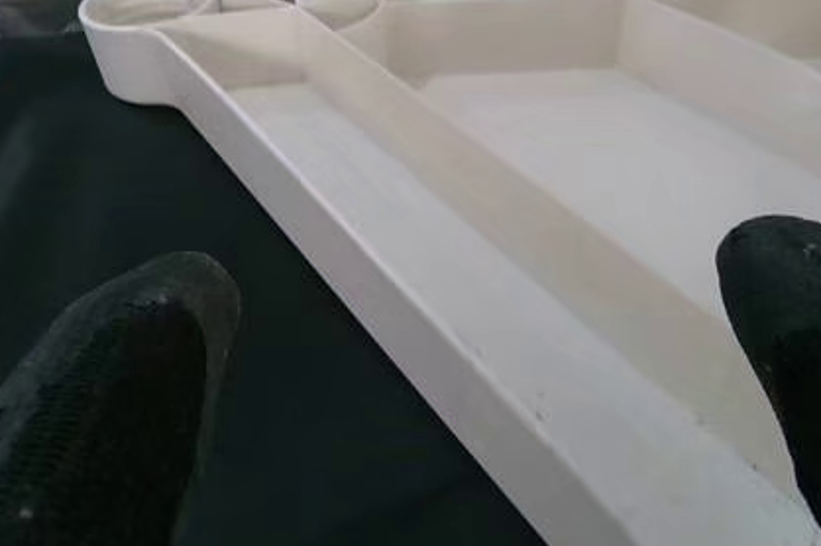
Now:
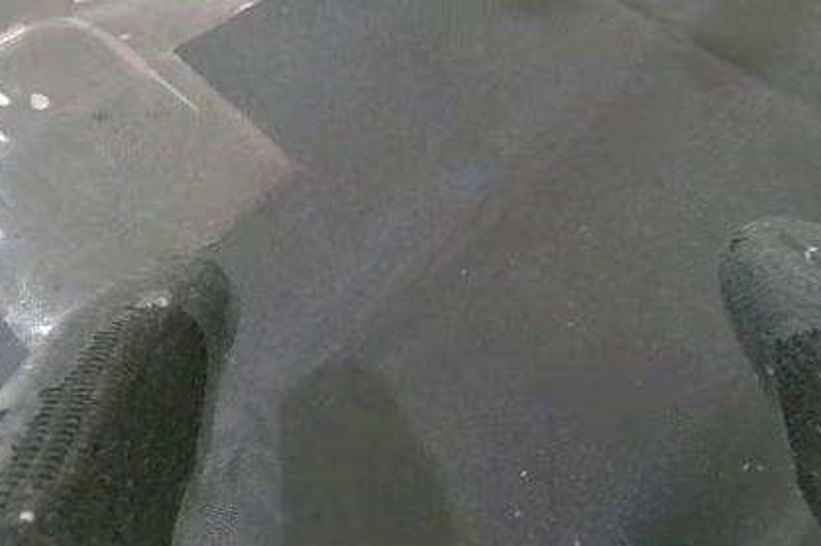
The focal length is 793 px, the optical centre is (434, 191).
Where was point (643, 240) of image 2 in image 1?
out of view
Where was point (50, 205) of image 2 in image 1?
out of view
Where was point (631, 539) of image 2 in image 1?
out of view
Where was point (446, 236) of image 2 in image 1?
out of view
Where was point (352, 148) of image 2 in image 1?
out of view
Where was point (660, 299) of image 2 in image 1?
out of view
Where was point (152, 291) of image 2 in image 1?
on the gripper
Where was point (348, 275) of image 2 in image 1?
out of view
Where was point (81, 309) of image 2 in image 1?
on the gripper
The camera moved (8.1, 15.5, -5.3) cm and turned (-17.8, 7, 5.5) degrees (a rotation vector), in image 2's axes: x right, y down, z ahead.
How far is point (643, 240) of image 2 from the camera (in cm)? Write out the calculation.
Same point in image 1: out of view, so can't triangulate
Depth ~ 14.3 cm
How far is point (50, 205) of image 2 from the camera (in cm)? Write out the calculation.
Same point in image 1: out of view, so can't triangulate
Depth ~ 14.4 cm
